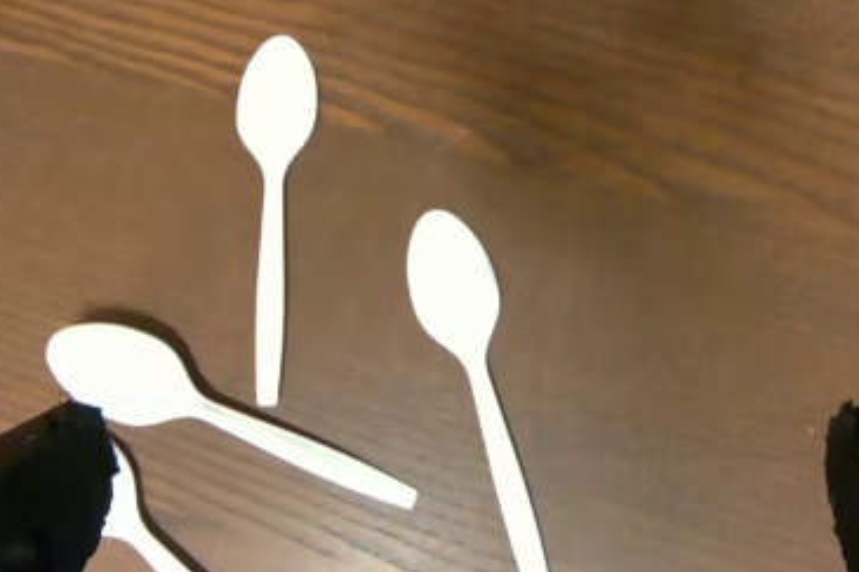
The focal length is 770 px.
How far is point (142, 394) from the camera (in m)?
0.330
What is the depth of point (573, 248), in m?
0.336
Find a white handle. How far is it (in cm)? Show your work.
Position in the image: (295, 448)
Edge pixels: (197, 407), (415, 500)
Apparent size = √((415 - 197)² + (500 - 407)²) = 237 px
Real size ≈ 10.2 cm
Distance from the camera = focal length × real size / apparent size = 770 × 10.2 / 237 = 33.1 cm
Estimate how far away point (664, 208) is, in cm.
33.7
